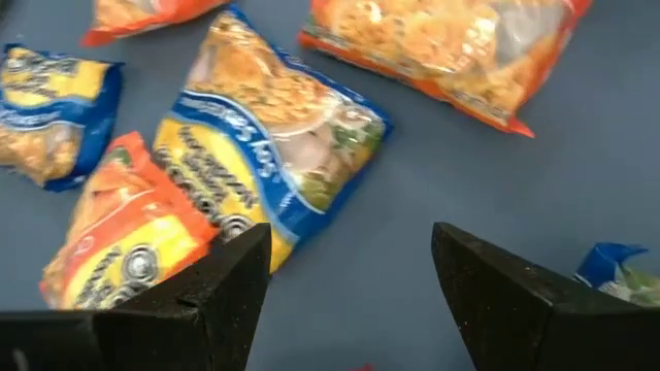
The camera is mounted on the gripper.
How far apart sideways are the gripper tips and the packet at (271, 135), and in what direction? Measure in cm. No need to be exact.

Left by 4 cm

